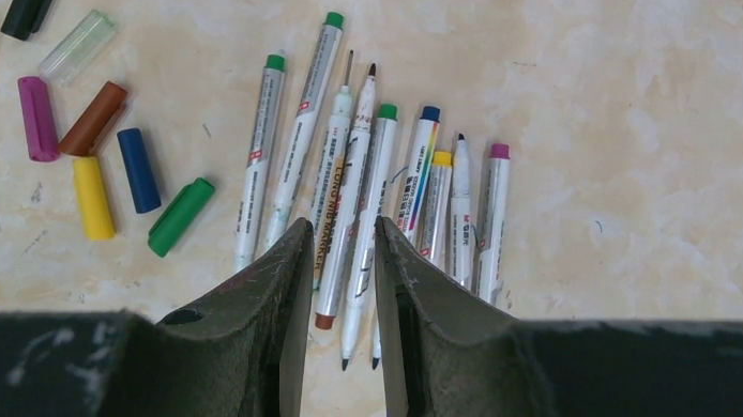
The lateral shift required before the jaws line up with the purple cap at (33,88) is 6 inches to the left.
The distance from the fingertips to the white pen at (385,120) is 4 inches.
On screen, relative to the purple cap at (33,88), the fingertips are lower.
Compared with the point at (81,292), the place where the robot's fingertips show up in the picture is higher.
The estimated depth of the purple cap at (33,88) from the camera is 9 inches.
